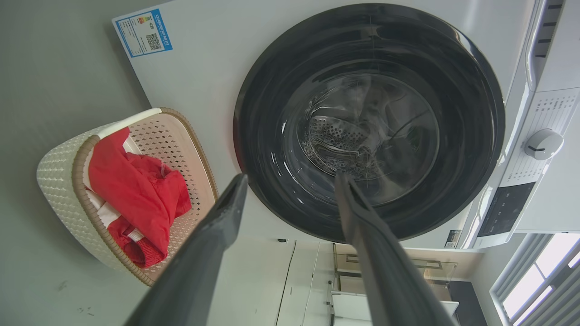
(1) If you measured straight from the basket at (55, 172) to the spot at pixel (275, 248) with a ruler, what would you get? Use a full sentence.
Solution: The direct distance between the basket at (55, 172) and the spot at pixel (275, 248) works out to 133.1 cm.
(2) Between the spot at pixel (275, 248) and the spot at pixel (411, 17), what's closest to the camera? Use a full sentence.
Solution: Of the spot at pixel (275, 248) and the spot at pixel (411, 17), the lower depth value goes to the spot at pixel (411, 17).
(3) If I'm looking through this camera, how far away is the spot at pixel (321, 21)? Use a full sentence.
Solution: The spot at pixel (321, 21) appears at a camera distance of 32.9 cm.
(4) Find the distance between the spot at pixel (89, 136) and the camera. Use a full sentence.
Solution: As far as I can tell, the spot at pixel (89, 136) is 28.3 cm from the camera.
